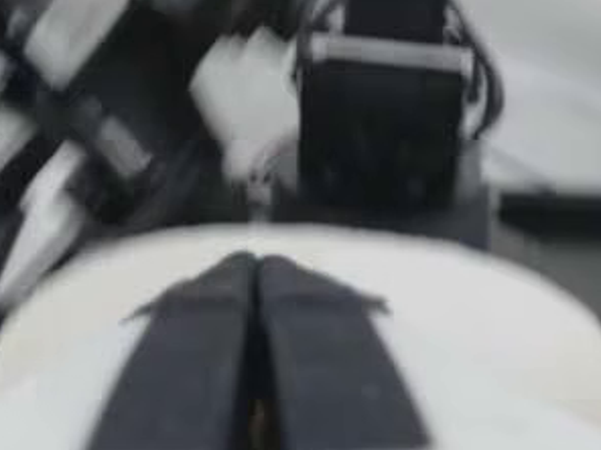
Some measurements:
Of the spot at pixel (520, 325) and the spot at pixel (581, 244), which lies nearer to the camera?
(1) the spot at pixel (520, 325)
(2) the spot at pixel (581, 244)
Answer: 1
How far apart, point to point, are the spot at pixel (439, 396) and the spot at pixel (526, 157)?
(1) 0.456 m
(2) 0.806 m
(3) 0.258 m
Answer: 2
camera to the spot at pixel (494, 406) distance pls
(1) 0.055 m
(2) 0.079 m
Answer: 2
